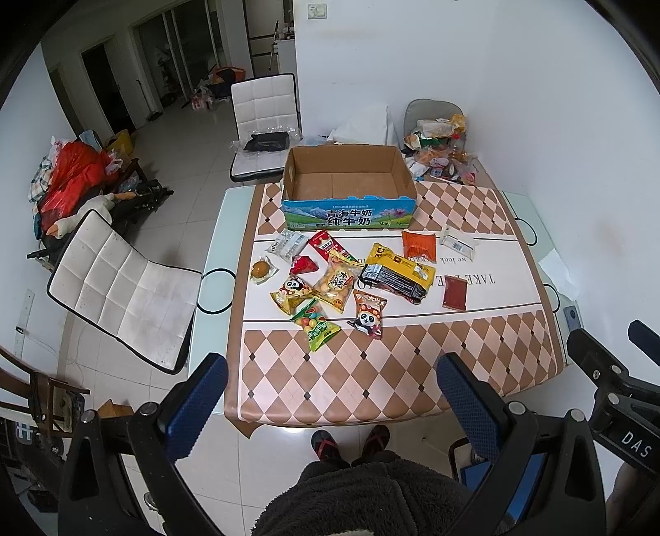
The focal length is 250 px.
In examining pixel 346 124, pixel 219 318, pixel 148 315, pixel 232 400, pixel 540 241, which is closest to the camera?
pixel 232 400

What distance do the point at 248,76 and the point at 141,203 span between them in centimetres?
273.0

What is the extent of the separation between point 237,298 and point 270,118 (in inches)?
50.13

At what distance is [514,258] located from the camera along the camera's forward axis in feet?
2.02

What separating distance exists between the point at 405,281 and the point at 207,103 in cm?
375.2

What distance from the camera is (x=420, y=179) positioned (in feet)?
3.72

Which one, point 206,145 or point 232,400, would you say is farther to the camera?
point 206,145

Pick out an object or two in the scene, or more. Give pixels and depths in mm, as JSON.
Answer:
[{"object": "orange packet", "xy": [419, 245], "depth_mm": 628}, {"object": "small red triangular pack", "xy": [304, 265], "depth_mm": 601}, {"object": "open cardboard milk box", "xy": [349, 186], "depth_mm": 725}, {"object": "biscuit pouch", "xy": [336, 283], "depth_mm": 579}, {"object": "long yellow-and-black bag", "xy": [398, 274], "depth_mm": 571}, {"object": "green candy bag", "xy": [316, 324], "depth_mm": 533}]

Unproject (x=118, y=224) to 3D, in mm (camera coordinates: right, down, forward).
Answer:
(-1667, -436, 1410)

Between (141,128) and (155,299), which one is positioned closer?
(155,299)

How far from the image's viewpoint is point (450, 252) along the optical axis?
0.62 m

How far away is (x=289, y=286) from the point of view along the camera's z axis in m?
0.57

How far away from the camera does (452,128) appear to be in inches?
40.63

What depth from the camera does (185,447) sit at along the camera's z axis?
0.07 metres

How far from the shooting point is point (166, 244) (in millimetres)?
1507

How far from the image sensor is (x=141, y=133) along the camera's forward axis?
2.57m

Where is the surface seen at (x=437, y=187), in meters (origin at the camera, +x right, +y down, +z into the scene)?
(0.344, -0.305, 0.745)

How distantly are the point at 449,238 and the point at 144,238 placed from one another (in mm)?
1999
